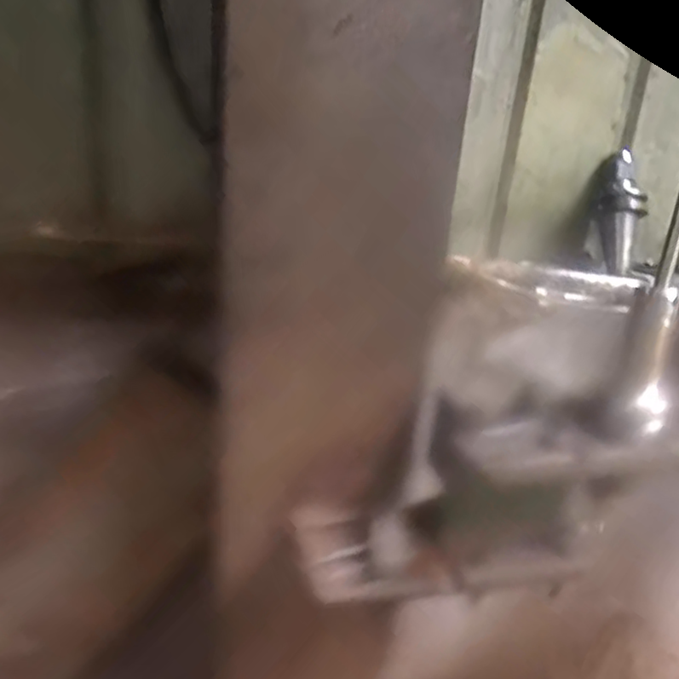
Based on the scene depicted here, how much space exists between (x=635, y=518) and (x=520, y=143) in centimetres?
75.1

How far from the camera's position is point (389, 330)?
65.6cm

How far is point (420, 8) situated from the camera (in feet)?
1.717

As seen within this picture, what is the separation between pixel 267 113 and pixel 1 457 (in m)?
0.692

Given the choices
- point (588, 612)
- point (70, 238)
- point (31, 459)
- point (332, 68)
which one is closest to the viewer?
point (332, 68)

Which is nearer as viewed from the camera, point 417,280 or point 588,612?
point 417,280

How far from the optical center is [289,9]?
49.8 centimetres

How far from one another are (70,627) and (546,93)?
1203 millimetres

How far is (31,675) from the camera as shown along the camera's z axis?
1058 mm

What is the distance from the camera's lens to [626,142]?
1.135m

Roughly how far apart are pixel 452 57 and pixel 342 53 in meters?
0.098

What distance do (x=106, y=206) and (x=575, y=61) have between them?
0.824 meters

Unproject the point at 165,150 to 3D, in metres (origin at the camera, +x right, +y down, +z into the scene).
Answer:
(-0.298, -0.324, 1.074)

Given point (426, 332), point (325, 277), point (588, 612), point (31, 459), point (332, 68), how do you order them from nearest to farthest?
point (332, 68), point (325, 277), point (426, 332), point (31, 459), point (588, 612)

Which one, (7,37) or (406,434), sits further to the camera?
(7,37)

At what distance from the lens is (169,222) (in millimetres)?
1151

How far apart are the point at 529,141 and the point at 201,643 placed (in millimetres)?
1070

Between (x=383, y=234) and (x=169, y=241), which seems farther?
(x=169, y=241)

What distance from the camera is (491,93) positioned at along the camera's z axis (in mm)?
1012

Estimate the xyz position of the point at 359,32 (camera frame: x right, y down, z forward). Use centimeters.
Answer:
(1.7, -25.5, 52.0)

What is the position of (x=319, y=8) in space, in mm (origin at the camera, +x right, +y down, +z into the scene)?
(-17, -267, 505)

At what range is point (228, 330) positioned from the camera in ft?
1.941

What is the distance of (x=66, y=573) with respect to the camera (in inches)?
39.69
